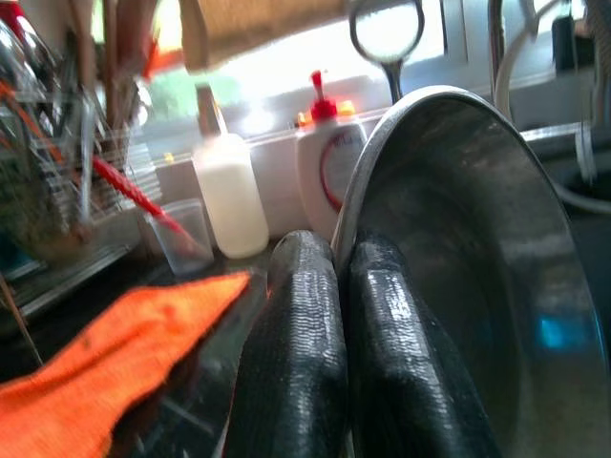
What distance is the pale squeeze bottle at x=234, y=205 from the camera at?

45.7 cm.

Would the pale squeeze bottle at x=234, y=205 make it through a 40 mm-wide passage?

No.

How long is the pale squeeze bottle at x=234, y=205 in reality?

20.4 cm.

